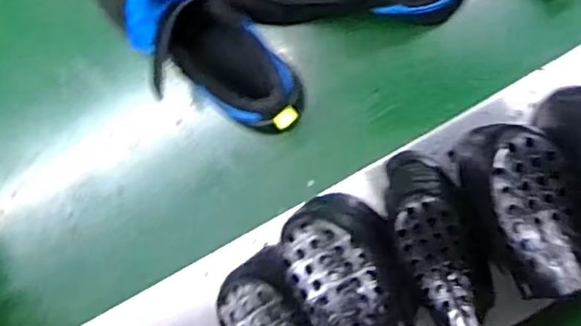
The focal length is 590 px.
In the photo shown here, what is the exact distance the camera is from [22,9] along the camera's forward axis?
0.67 m

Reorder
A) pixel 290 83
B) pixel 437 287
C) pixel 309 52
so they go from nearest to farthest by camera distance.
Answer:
pixel 437 287, pixel 290 83, pixel 309 52

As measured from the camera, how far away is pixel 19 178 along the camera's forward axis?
27.21 inches

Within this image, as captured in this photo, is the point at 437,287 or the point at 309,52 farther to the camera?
the point at 309,52

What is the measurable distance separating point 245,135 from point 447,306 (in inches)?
12.07

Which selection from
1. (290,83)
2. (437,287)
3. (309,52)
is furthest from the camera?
(309,52)

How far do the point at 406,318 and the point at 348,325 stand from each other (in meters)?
0.07

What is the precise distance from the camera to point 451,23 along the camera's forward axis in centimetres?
68.8

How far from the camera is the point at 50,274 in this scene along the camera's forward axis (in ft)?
2.29

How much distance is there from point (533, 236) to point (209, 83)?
34.5 centimetres

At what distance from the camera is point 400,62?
69.7 centimetres

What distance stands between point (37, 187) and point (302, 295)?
0.36 m

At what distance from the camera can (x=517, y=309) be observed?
2.391 feet

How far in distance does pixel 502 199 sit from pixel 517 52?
0.907 ft

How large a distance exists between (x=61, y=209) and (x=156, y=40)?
10.20 inches

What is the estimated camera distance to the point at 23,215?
691 mm

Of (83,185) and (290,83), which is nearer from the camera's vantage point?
(290,83)

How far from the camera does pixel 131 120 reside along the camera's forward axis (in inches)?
27.47

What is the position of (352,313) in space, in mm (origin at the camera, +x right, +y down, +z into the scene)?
(52, 126, 500)

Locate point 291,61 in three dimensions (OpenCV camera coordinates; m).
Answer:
(0.002, -0.118, 0.682)

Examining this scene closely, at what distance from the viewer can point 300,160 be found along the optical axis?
714 millimetres

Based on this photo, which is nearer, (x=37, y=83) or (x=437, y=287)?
(x=437, y=287)

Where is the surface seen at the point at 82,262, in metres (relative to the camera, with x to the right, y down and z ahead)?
(-0.238, 0.114, 0.697)
